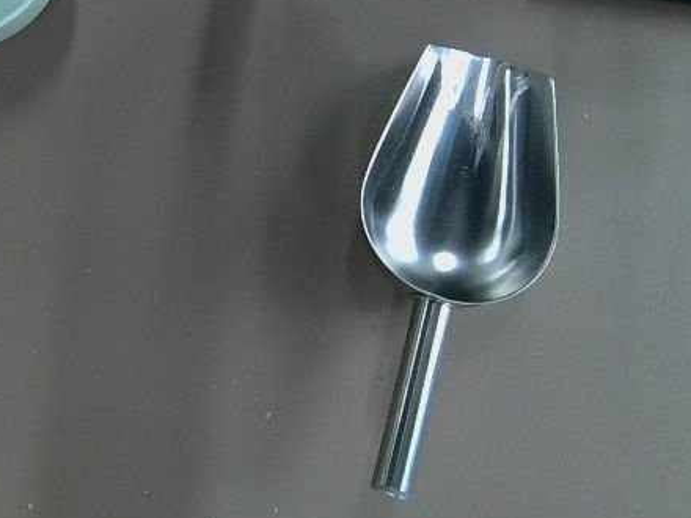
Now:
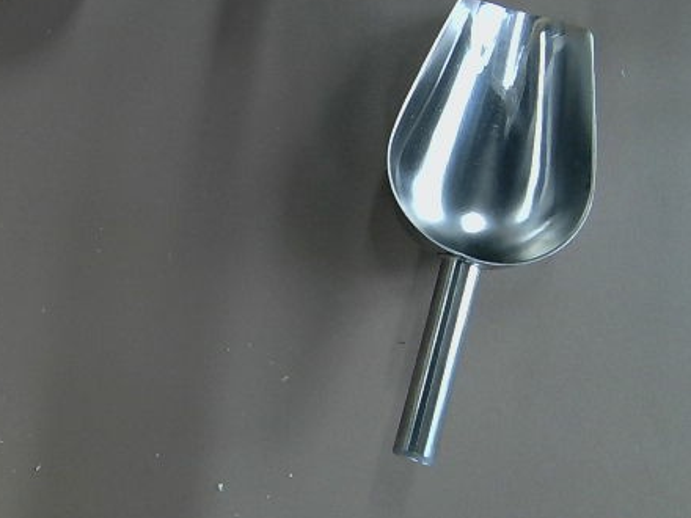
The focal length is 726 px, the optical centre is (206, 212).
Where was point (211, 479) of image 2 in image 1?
[198, 515]
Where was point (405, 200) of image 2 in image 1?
[379, 241]
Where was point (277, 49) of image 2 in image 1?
[255, 96]
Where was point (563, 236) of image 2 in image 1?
[529, 275]
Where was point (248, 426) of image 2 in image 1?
[234, 461]
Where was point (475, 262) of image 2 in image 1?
[445, 302]
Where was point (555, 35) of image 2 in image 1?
[519, 76]
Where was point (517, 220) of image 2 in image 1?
[486, 259]
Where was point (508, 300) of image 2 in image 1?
[481, 335]
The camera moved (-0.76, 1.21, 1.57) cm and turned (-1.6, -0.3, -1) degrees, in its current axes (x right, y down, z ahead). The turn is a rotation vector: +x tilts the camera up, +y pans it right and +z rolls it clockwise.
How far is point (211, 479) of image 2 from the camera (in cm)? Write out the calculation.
Same point in image 1: (198, 515)
Lens distortion: small
Corrected for the turn = (198, 515) rotated by (1.6, 0.3, 1) degrees = (197, 491)
Disparity in x = 197 - 211 = -14 px
Pixels from centre = 197 - 206 = -9 px
Depth = (focal length · move right - pixels from centre · move ahead) / disparity = (726 · (-0.76) - (-9) · 1.57) / (-14) = (-551.76 - (-14.13)) / (-14) = -537.63 / (-14) = 38.4 cm
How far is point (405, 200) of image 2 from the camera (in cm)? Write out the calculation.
Same point in image 1: (379, 241)
Lens distortion: small
Corrected for the turn = (379, 241) rotated by (1.6, 0.3, 1) degrees = (383, 224)
Disparity in y = 224 - 200 = 24 px
Pixels from centre = 224 - 212 = 12 px
Depth = (focal length · move down - pixels from centre · move ahead) / disparity = (726 · 1.21 - 12 · 1.57) / 24 = (878.46 - 18.84) / 24 = 859.62 / 24 = 35.8 cm
